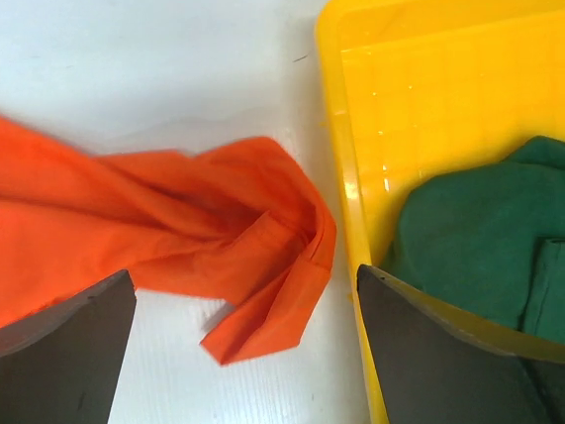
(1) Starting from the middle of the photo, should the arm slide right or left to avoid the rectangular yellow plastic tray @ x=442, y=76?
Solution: left
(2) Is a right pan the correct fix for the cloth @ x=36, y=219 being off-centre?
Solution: no
